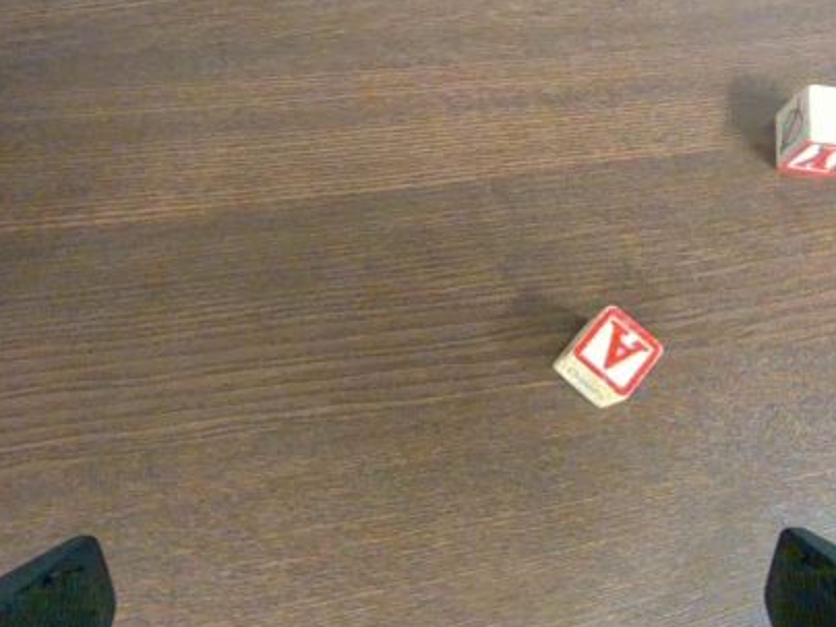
[request] What gripper opening do I need for the red-lettered block seen at (611, 354) (cm)? Leave out the unit.
[reply] 3.2
